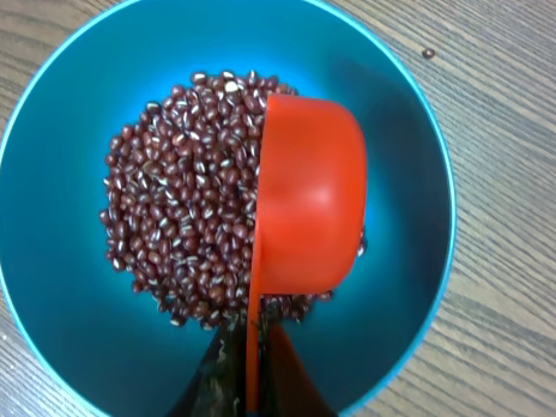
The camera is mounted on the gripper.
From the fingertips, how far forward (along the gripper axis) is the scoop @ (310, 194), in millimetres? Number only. 16
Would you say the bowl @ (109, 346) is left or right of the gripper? left
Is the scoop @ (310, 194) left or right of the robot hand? right
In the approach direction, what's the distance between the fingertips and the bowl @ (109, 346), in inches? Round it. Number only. 2
